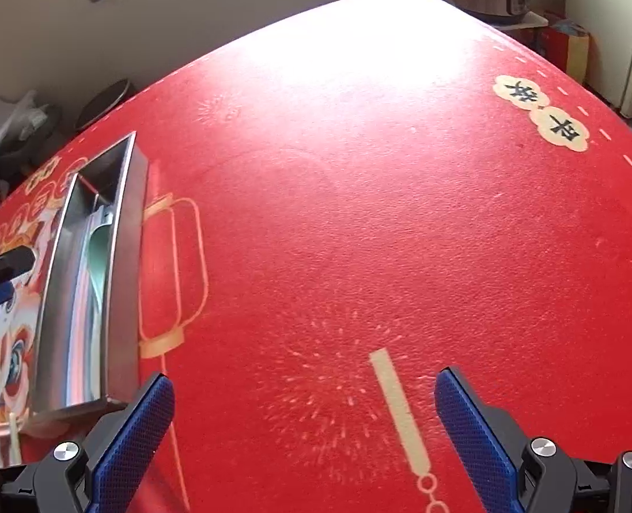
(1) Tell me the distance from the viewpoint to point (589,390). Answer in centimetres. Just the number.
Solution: 13.8
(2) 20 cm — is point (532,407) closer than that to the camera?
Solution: Yes.
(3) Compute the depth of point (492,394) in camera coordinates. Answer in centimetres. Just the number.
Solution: 15.5
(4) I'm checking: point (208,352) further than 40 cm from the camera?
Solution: No.
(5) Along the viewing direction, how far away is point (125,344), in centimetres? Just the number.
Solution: 21.4
